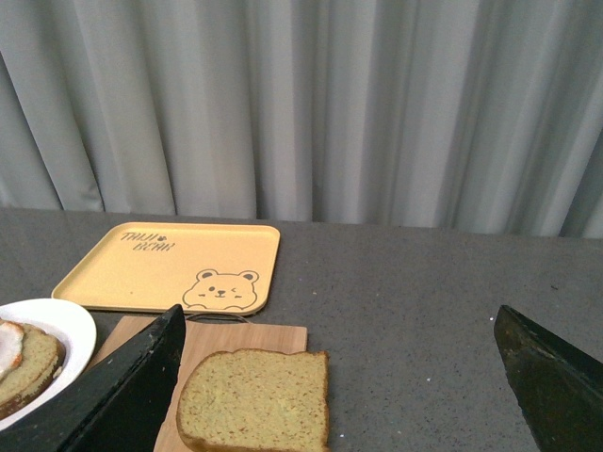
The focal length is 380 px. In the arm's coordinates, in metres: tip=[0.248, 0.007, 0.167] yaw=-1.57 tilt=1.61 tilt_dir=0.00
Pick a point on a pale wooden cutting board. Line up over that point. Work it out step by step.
Pale wooden cutting board: pixel (247, 335)
Going straight down, the gripper lands: below the image
Offset right in the image: about -0.083 m
Offset up in the image: about 0.269 m
Image right, in the arm's axes = (cos(yaw), sin(yaw)) = (cos(-1.57), sin(-1.57)) = (0.001, -1.000)
Image up, in the arm's axes = (-sin(yaw), cos(yaw)) = (1.000, 0.001)
Move = offset right * image right + offset up * image up = -0.083 * (0.001, -1.000) + 0.269 * (1.000, 0.001) = (0.269, 0.083) m
New position = tip + move = (0.248, 0.007) + (0.269, 0.083) = (0.517, 0.090) m
Distance to move = sqrt(0.269^2 + 0.083^2) = 0.282 m
Lined up already (within 0.02 m)? 0.282 >= 0.02, so no
